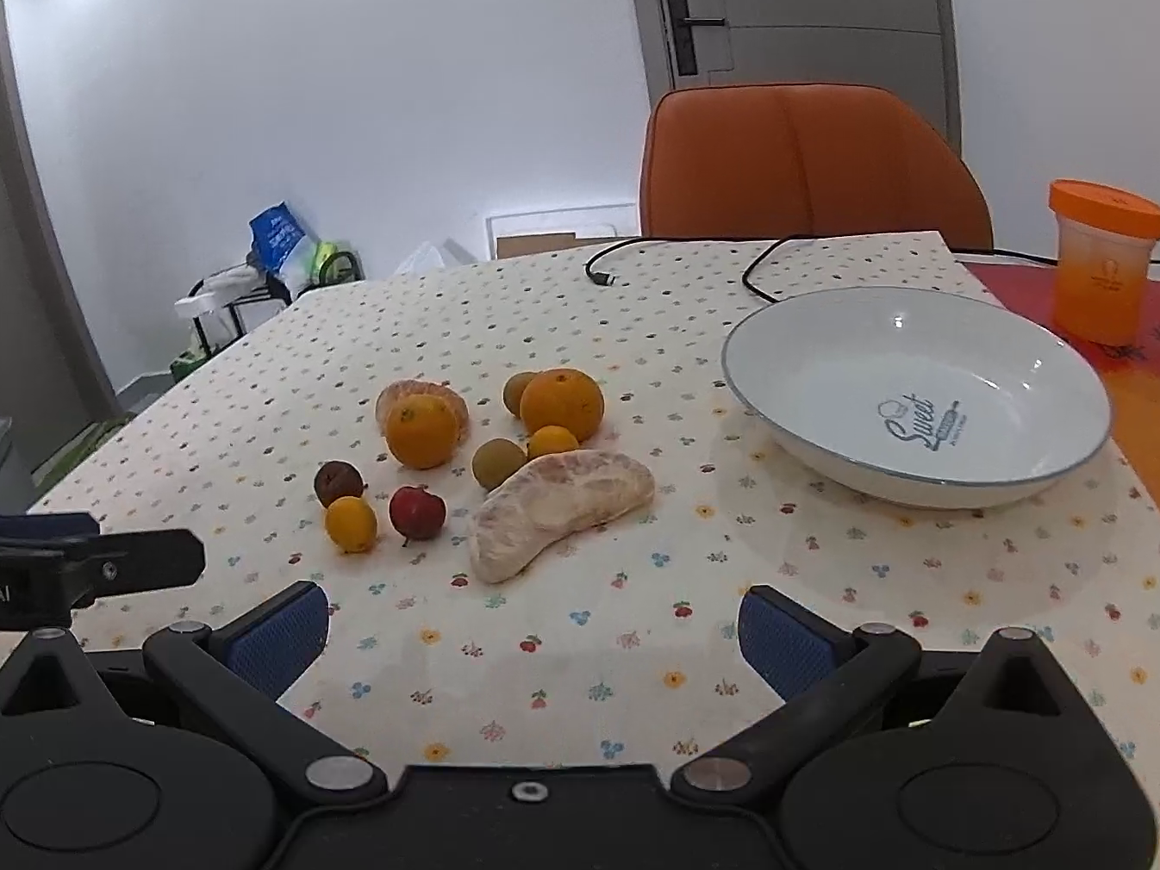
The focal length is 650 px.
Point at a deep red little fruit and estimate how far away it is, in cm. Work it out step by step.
Location: (418, 512)
Endpoints: (388, 509), (444, 518)
Size in the image = √((444 − 388)² + (518 − 509)²) = 57 px
Real size ≈ 2.6 cm
Depth = focal length × real size / size in the image = 650 × 2.6 / 57 = 29.6 cm
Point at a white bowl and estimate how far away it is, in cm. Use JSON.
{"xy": [911, 396], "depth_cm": 30.9}
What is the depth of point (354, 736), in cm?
19.6
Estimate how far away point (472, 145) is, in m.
1.77
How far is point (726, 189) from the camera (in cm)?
67.6
